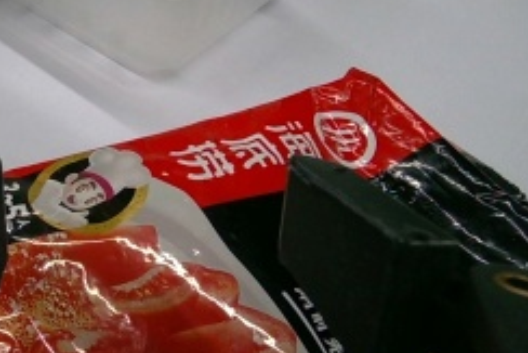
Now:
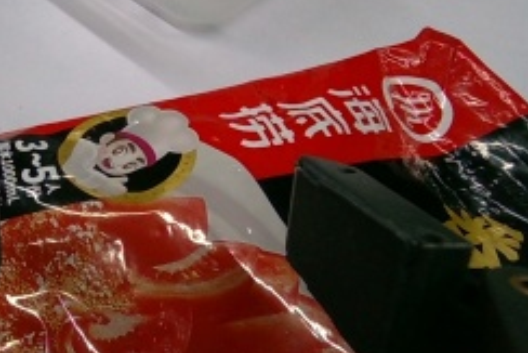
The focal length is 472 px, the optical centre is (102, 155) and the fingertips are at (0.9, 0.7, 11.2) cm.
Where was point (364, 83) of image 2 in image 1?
[297, 119]
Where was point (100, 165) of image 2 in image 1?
[65, 202]
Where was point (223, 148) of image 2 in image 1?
[172, 182]
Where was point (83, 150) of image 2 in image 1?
[50, 189]
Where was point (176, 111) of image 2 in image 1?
[131, 151]
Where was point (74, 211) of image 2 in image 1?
[42, 242]
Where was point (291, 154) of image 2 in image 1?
[231, 184]
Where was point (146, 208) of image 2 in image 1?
[104, 237]
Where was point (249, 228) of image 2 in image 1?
[195, 249]
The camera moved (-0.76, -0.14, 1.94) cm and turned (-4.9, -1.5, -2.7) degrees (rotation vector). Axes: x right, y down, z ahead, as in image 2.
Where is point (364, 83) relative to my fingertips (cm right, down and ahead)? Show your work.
In image 1: (297, 119)
Lens distortion: small
Without the rotation = (297, 119) rotated by (4.9, 1.5, 2.7) degrees = (316, 87)
Parallax in x = 316 - 364 = -48 px
Pixels from centre = 316 - 102 = 214 px
Depth = (focal length × move right - pixels from centre × move ahead) / parallax = (472 × (-0.76) - 214 × 1.94) / (-48) = (-358.72 - 415.16) / (-48) = -773.88 / (-48) = 16.1 cm
Right of the camera = (x - centre x) × depth / focal length = (364 - 102) × 16.1 / 472 = 8.9 cm
Down from the camera = (y - centre y) × depth / focal length = (83 - 155) × 16.1 / 472 = -2.5 cm
Offset = (right, down, depth) - fingertips = (8.9, -2.5, 16.1) - (0.9, 0.7, 11.2) = (8.0, -3.2, 4.9) cm
Between the fingers? no
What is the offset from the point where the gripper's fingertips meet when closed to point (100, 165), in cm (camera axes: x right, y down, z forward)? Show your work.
In image 1: (65, 202)
Lens distortion: small
Without the rotation = (65, 202) rotated by (4.9, 1.5, 2.7) degrees = (76, 160)
Parallax in x = 76 - 100 = -24 px
Pixels from centre = 76 - 102 = -26 px
Depth = (focal length × move right - pixels from centre × move ahead) / parallax = (472 × (-0.76) - (-26) × 1.94) / (-24) = (-358.72 - (-50.44)) / (-24) = -308.28 / (-24) = 12.8 cm
Right of the camera = (x - centre x) × depth / focal length = (100 - 102) × 12.8 / 472 = -0.1 cm
Down from the camera = (y - centre y) × depth / focal length = (165 - 155) × 12.8 / 472 = 0.3 cm
Offset = (right, down, depth) - fingertips = (-0.1, 0.3, 12.8) - (0.9, 0.7, 11.2) = (-1.0, -0.4, 1.6) cm
Between the fingers? no
